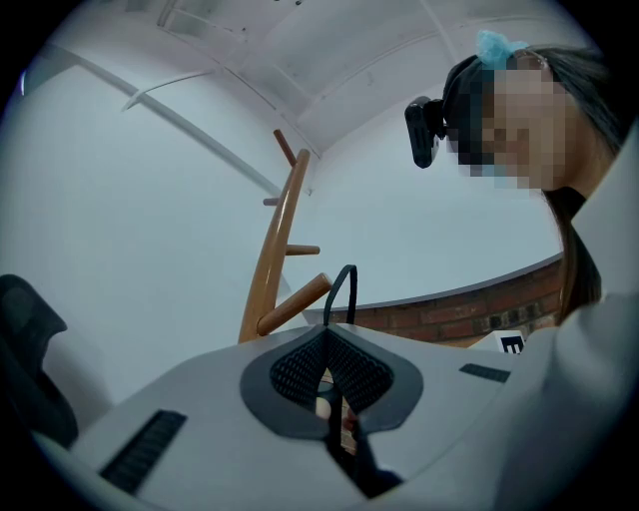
How far away does the spot at (240, 244) sit from the point where this was shot?
1. 68.6 centimeters
2. 141.5 centimeters
=> 1. 68.6 centimeters
How far away does the spot at (318, 131) sit from the point where this was shot?
1. 65.4 centimeters
2. 135.1 centimeters
3. 31.7 centimeters
=> 2. 135.1 centimeters
How far away does the spot at (342, 151) sit from the point where this was shot?
1. 36.6 centimeters
2. 118.5 centimeters
3. 65.9 centimeters
4. 20.4 centimeters
=> 2. 118.5 centimeters
How far away does the spot at (416, 311) sit from the point where this was shot?
1. 46.5 centimeters
2. 67.1 centimeters
=> 1. 46.5 centimeters
How far away does the spot at (199, 273) sit from the point where this was shot?
1. 102.3 centimeters
2. 51.0 centimeters
=> 2. 51.0 centimeters
